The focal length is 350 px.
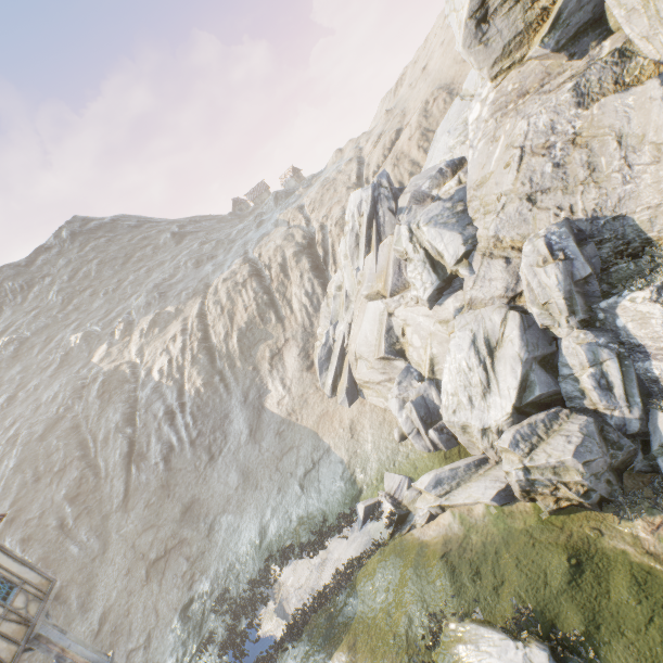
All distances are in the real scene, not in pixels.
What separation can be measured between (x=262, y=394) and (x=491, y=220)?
2396 centimetres

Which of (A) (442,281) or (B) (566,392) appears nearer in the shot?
(B) (566,392)

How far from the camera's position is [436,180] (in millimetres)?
21547

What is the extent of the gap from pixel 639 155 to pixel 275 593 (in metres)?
25.3

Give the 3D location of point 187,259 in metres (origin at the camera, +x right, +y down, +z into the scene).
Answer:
(-28.50, -14.17, 68.25)

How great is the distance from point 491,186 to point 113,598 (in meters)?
35.5

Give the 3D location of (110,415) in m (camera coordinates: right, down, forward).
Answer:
(-25.41, 9.55, 39.56)

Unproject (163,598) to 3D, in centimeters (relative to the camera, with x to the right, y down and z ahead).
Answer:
(-1098, 1738, 2246)

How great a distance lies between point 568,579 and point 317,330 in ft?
84.3

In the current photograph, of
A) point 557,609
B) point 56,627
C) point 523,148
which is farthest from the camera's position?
point 523,148

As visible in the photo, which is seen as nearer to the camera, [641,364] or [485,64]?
[641,364]

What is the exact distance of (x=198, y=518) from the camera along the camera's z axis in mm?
26590

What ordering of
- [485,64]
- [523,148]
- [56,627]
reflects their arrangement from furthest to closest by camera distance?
[485,64] → [523,148] → [56,627]

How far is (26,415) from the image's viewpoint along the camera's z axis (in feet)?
156

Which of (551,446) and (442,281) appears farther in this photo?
(442,281)

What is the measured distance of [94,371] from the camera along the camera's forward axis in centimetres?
4829

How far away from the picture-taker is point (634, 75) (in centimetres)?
1262

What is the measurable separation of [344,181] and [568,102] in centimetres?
3520

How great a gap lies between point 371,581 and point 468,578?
467 centimetres

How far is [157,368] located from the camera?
42237 millimetres

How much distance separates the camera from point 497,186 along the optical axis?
55.0 ft

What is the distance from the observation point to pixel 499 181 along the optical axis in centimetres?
1666

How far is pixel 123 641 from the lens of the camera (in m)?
21.6
